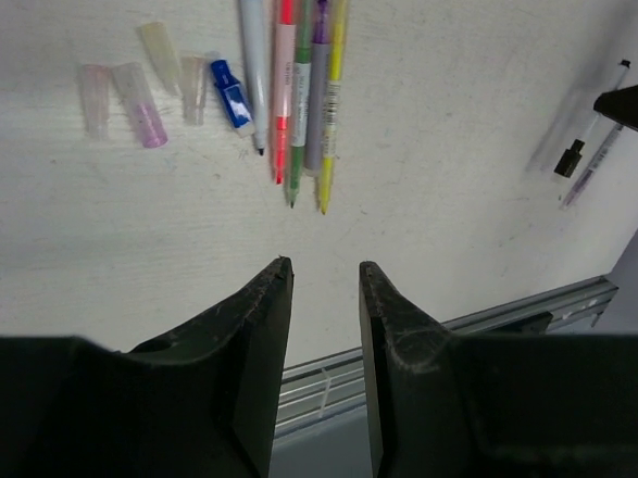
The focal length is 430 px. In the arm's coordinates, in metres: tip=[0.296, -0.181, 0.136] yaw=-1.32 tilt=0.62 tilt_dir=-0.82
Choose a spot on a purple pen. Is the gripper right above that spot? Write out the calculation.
Purple pen: at (322, 40)
Spot straight below the gripper: (213, 144)
Gap right in the image: about 0.065 m
Gap up in the image: about 0.048 m
Image right, in the arm's axes = (cos(yaw), sin(yaw)) = (cos(-1.32), sin(-1.32)) = (0.248, -0.969)
Image up, in the arm's axes = (-sin(yaw), cos(yaw)) = (0.969, 0.248)
Move = gap right * image right + gap up * image up = 0.065 * (0.248, -0.969) + 0.048 * (0.969, 0.248) = (0.063, -0.051) m
Goal = tip + move = (0.296, -0.181) + (0.063, -0.051) = (0.359, -0.232) m
Length of the move = sqrt(0.063^2 + (-0.051)^2) = 0.081 m
Lined up (within 0.02 m)? 0.081 >= 0.02, so no
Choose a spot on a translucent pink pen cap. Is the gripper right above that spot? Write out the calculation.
Translucent pink pen cap: at (128, 76)
Spot straight below the gripper: (213, 144)
Gap right in the image: about -0.032 m
Gap up in the image: about 0.042 m
Image right, in the arm's axes = (cos(yaw), sin(yaw)) = (cos(-1.32), sin(-1.32)) = (0.248, -0.969)
Image up, in the arm's axes = (-sin(yaw), cos(yaw)) = (0.969, 0.248)
Move = gap right * image right + gap up * image up = -0.032 * (0.248, -0.969) + 0.042 * (0.969, 0.248) = (0.033, 0.041) m
Goal = tip + move = (0.296, -0.181) + (0.033, 0.041) = (0.329, -0.140) m
Length of the move = sqrt(0.033^2 + 0.041^2) = 0.053 m
Lined up (within 0.02 m)? 0.053 >= 0.02, so no
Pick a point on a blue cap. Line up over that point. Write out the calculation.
Blue cap: at (233, 97)
Spot straight below the gripper: (213, 144)
Gap right in the image: about 0.011 m
Gap up in the image: about 0.028 m
Image right, in the arm's axes = (cos(yaw), sin(yaw)) = (cos(-1.32), sin(-1.32)) = (0.248, -0.969)
Image up, in the arm's axes = (-sin(yaw), cos(yaw)) = (0.969, 0.248)
Move = gap right * image right + gap up * image up = 0.011 * (0.248, -0.969) + 0.028 * (0.969, 0.248) = (0.030, -0.004) m
Goal = tip + move = (0.296, -0.181) + (0.030, -0.004) = (0.326, -0.185) m
Length of the move = sqrt(0.030^2 + (-0.004)^2) = 0.030 m
Lined up already (within 0.02 m)? 0.030 >= 0.02, so no
